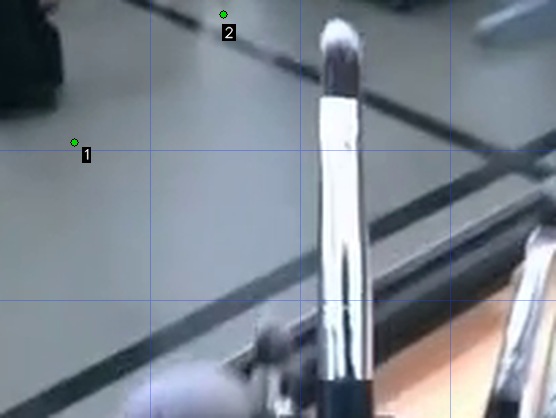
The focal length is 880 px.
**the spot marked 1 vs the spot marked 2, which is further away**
The spot marked 2

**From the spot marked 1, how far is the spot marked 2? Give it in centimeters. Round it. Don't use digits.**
Ninety-three centimetres

